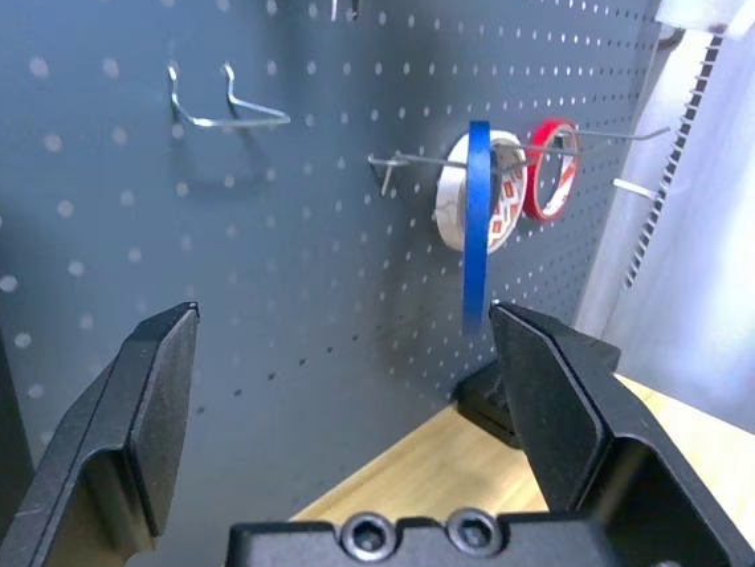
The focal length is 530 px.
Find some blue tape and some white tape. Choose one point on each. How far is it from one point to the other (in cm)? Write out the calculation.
Blue tape: pixel (480, 129), depth ≈ 27.9 cm
White tape: pixel (451, 211), depth ≈ 37.0 cm
Gap across the image ≈ 2.8 cm
Depth gap = 37.0 − 27.9 = 9.1 cm
Distance = √(gap across the image² + depth gap²) = √(2.8² + 9.1²) = 9.5 cm
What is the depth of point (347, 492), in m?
0.418
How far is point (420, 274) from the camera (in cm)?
39.5
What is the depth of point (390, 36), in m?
0.287
